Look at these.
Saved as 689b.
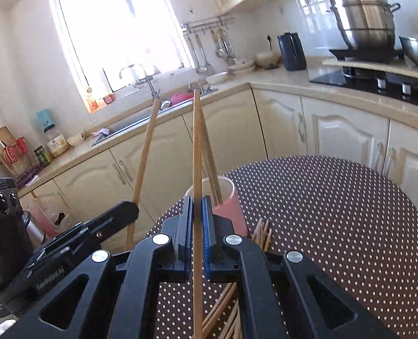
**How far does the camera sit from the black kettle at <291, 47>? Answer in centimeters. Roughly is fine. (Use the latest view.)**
about 88 centimeters

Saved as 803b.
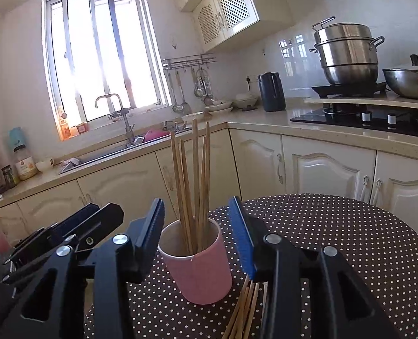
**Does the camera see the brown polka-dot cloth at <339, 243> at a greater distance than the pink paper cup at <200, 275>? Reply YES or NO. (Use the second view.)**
YES

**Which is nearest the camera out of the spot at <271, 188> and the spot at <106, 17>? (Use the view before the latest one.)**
the spot at <271, 188>

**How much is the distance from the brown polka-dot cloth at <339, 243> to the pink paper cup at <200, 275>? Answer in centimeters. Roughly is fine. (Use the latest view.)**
about 24 centimeters

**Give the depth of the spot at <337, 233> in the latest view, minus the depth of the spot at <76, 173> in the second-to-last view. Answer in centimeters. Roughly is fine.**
-64 centimeters

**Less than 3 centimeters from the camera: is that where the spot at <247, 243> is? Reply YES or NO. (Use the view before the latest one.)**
NO

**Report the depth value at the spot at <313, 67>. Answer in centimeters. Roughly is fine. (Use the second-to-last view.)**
about 91 centimeters

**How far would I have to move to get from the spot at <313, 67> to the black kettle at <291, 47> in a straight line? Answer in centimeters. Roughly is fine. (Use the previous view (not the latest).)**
about 17 centimeters

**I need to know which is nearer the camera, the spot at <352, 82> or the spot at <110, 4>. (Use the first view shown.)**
the spot at <352, 82>

